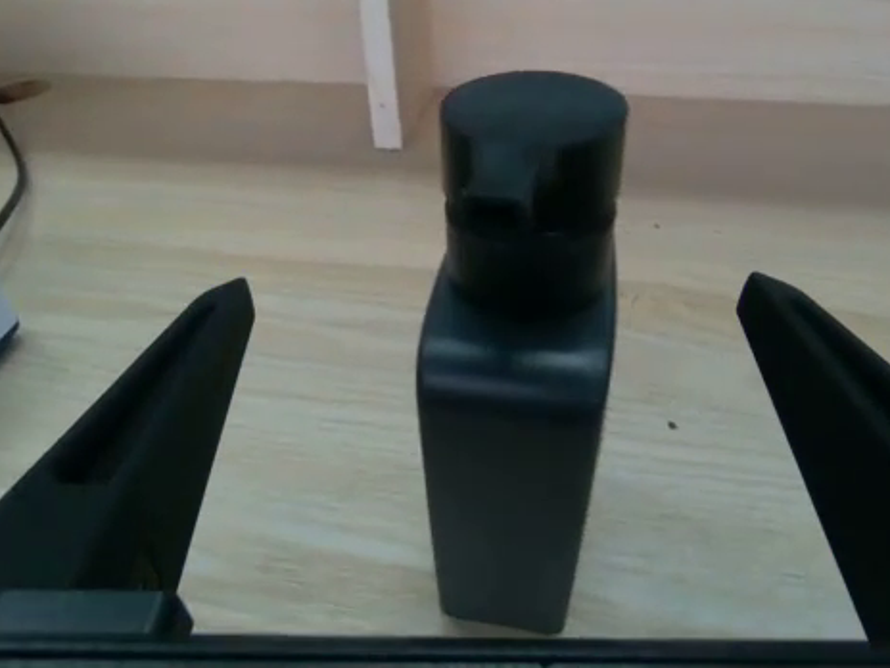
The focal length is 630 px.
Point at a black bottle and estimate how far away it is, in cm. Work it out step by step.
Location: (518, 325)
Opposite edges: (421, 340), (610, 358)
Size in pixels = √((610 - 421)² + (358 - 340)²) = 190 px
Physical size ≈ 3.3 cm
Depth = focal length · physical size / size in pixels = 630 · 3.3 / 190 = 10.9 cm
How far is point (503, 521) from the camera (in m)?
0.13
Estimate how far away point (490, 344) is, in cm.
10.9
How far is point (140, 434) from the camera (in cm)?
8.5
